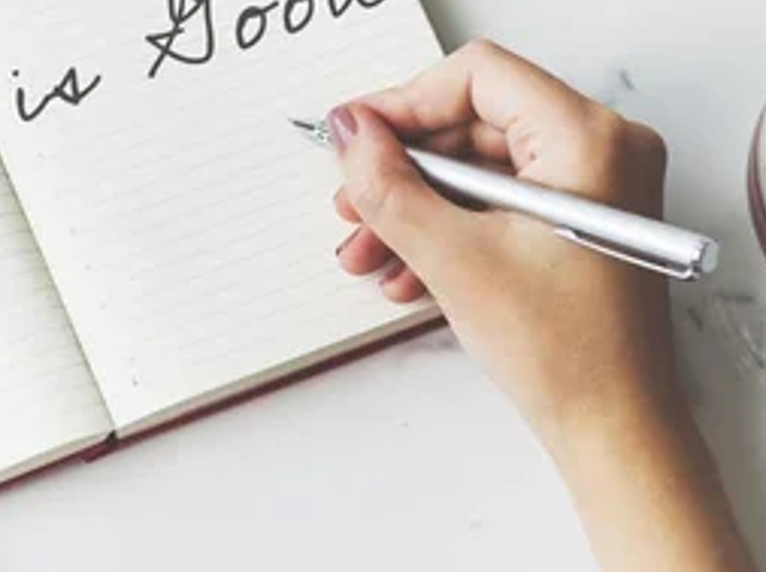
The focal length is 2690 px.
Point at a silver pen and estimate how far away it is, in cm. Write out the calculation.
Position in the image: (558, 213)
Edge pixels: (292, 122), (716, 264)
Size in the image = sqrt((716 - 292)**2 + (264 - 122)**2) = 447 px
True size ~ 12.2 cm
Distance from the camera = focal length * true size / size in the image = 2690 * 12.2 / 447 = 73.4 cm
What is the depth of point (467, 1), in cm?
84.6
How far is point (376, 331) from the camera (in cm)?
80.7
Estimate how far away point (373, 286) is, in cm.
80.7
